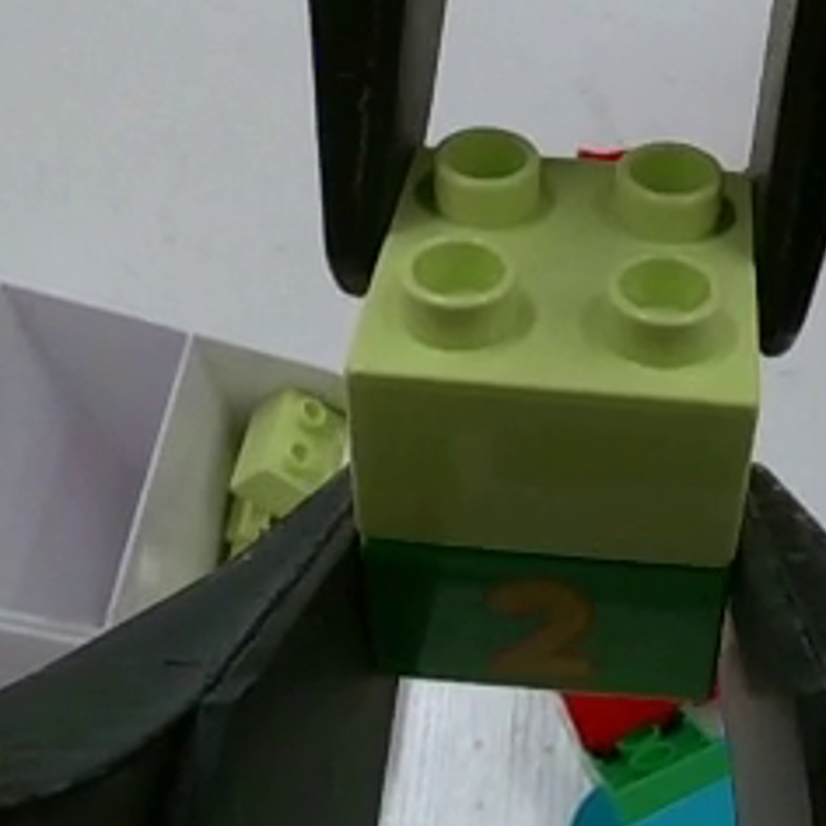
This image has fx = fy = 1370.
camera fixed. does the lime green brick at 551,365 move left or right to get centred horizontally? left
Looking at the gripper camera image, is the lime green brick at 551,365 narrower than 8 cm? yes
